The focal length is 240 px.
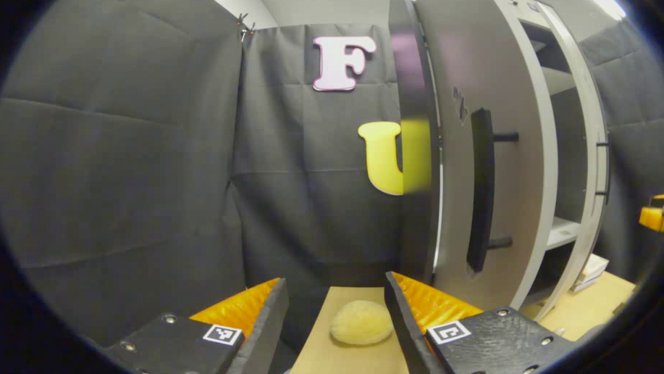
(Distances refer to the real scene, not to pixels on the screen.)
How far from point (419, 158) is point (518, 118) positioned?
12.45 inches

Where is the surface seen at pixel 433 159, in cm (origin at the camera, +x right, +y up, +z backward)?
(16.9, 4.8, -35.7)

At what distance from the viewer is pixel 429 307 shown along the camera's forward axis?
0.098 meters

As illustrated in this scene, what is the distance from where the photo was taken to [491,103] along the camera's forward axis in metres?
0.178

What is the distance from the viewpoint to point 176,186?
0.607 m

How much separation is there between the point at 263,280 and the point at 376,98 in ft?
3.307

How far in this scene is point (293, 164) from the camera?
34.00 inches

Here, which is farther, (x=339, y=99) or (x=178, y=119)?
(x=339, y=99)

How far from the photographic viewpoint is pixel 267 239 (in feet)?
2.893

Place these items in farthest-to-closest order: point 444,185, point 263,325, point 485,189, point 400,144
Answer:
1. point 400,144
2. point 444,185
3. point 485,189
4. point 263,325

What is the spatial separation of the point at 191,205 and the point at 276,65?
2.466 feet

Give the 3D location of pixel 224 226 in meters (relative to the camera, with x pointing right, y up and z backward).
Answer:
(-0.398, -0.175, -0.786)

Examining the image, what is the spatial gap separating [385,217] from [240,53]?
3.483 ft

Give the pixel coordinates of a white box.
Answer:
(591,269)

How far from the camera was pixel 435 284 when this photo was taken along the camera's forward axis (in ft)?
1.214

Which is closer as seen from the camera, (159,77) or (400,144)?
(159,77)

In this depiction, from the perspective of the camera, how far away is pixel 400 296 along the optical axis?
11.5 cm

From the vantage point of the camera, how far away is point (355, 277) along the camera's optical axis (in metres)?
0.936
